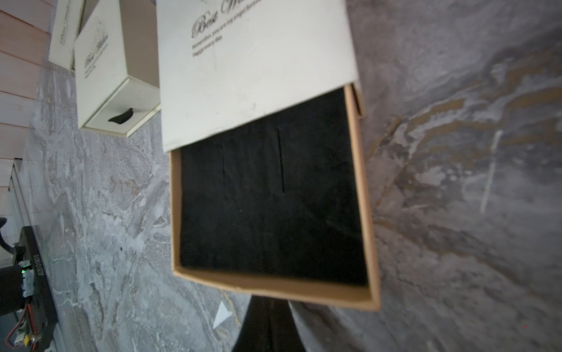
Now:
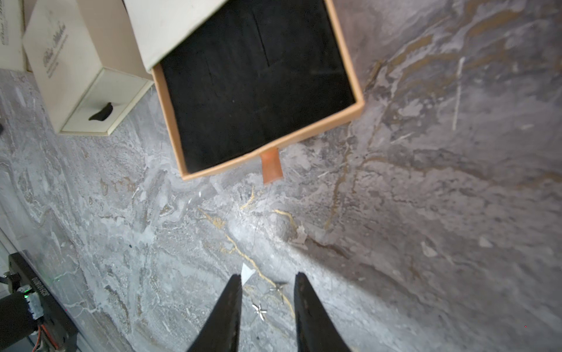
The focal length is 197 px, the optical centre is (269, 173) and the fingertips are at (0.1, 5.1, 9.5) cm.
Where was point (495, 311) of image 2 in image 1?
out of view
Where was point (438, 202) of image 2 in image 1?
[454, 297]
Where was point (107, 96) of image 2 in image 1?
[129, 102]
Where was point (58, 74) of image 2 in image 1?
[93, 76]
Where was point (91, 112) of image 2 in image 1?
[112, 115]
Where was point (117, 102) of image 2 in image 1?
[138, 109]
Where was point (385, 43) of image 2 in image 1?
[407, 99]
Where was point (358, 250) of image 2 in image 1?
[348, 326]
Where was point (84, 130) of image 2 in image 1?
[104, 128]
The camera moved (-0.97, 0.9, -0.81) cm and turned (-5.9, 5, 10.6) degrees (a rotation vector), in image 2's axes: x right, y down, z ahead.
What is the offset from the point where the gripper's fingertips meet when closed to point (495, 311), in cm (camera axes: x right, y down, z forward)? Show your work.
In image 1: out of view, so can't triangulate
Depth by eye ≈ 8.3 cm
Right of the camera ≈ 9.5 cm
Down from the camera ≈ 5.4 cm
From the fingertips = (right, down, depth) - fingertips = (9.5, 5.4, 8.3) - (0.1, 5.1, 9.5) = (9.4, 0.3, -1.2) cm
Between the fingers? no
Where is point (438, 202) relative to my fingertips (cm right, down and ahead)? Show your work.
In image 1: (454, 297)
Lens distortion: small, but non-square pixels can throw off triangulation
Depth by eye ≈ 8.7 cm
Right of the camera = (x - centre x) * depth / focal length = (438 - 269) * 8.7 / 197 = 7.5 cm
Down from the camera = (y - centre y) * depth / focal length = (202 - 173) * 8.7 / 197 = 1.3 cm
From the fingertips = (right, down, depth) - fingertips = (7.5, 1.3, 8.7) - (0.1, 5.1, 9.5) = (7.4, -3.8, -0.8) cm
Between the fingers? no
